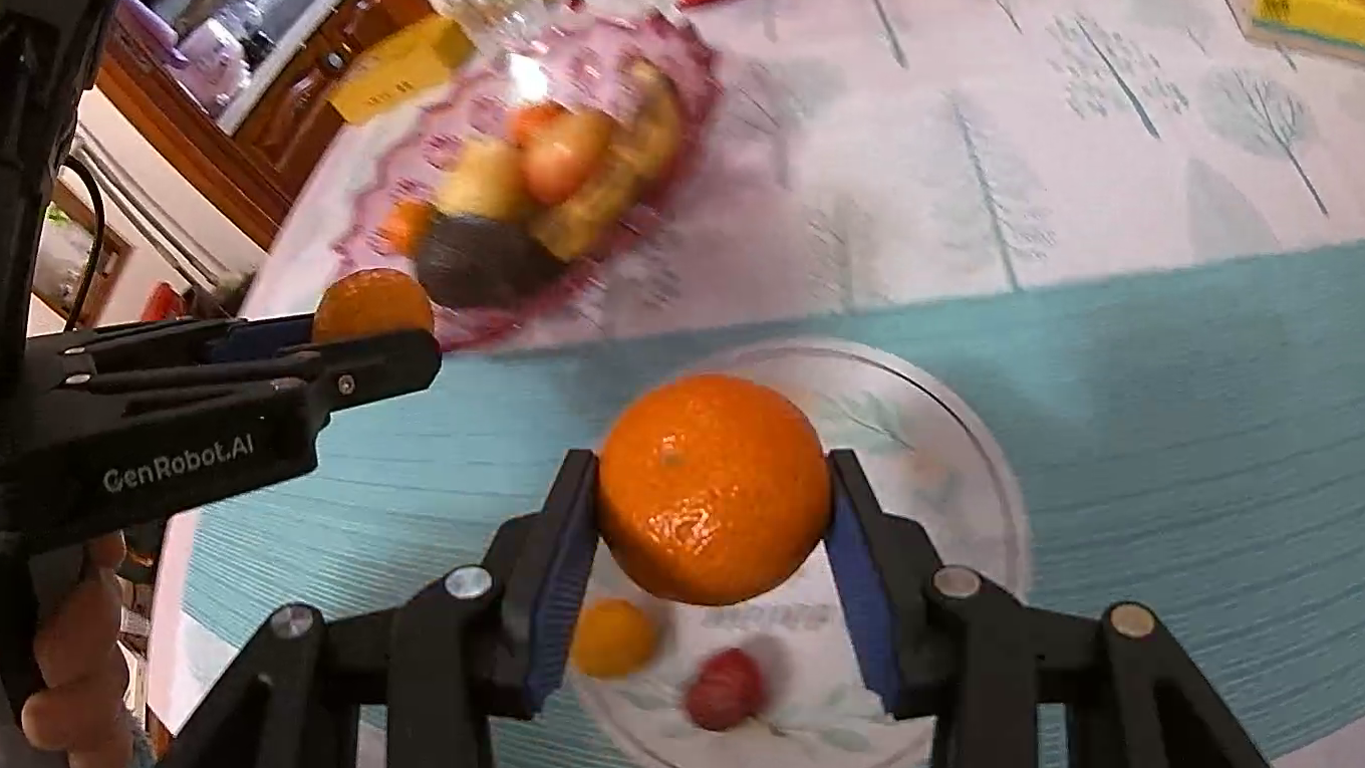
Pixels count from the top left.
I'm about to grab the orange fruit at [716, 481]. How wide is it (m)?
0.04 metres
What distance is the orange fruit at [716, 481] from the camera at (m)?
0.10 metres
